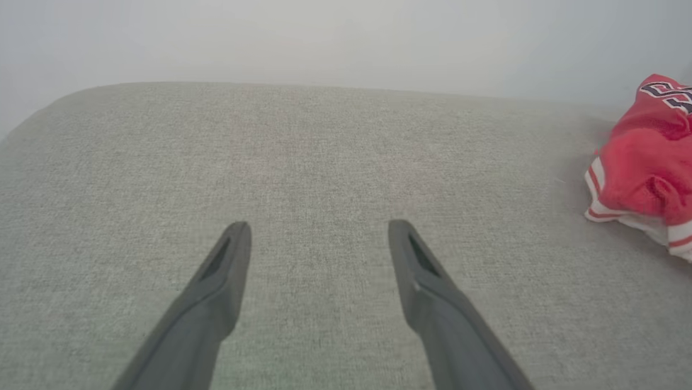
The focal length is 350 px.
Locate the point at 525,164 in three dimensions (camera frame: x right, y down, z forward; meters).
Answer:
(0.134, -0.023, 0.269)

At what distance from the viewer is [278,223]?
0.687ft

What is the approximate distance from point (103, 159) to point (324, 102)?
0.187 m

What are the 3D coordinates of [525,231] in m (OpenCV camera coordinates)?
(0.110, 0.023, 0.222)

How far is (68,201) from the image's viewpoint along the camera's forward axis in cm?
21.1

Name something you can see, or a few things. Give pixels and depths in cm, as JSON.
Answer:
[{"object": "garment", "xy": [688, 176], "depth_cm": 20.6}]

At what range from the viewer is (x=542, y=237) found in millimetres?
221

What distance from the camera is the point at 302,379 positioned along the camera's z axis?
0.505ft

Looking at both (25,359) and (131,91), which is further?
(131,91)

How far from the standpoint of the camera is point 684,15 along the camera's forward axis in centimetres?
56.9

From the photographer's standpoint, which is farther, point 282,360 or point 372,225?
point 372,225

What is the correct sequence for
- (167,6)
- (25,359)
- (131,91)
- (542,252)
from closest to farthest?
(25,359) < (542,252) < (131,91) < (167,6)

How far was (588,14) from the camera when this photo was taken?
1.788ft

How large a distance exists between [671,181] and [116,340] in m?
0.311

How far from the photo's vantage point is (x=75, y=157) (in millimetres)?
245

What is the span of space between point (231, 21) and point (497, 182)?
1.373 feet

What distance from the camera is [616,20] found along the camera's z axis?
0.558 meters

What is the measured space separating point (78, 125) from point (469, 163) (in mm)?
322
